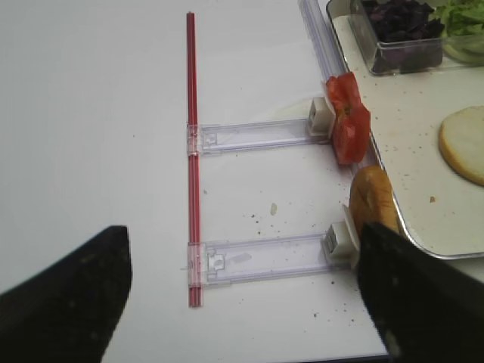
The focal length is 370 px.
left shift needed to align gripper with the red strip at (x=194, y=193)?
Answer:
Yes.
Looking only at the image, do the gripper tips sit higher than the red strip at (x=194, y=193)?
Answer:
No.
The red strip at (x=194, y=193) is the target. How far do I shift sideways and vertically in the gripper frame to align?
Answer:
Left 4.7 centimetres; down 9.3 centimetres.
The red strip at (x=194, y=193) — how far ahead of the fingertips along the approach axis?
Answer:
Approximately 23.3 centimetres.
